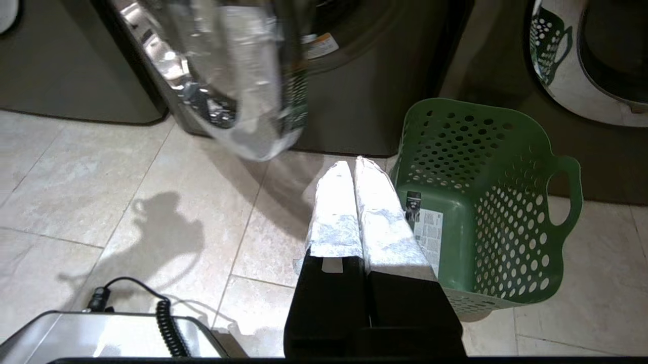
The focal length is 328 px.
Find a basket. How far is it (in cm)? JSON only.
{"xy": [485, 201], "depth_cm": 81.5}
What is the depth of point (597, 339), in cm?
72.3
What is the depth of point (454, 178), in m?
0.859
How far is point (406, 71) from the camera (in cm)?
69.0
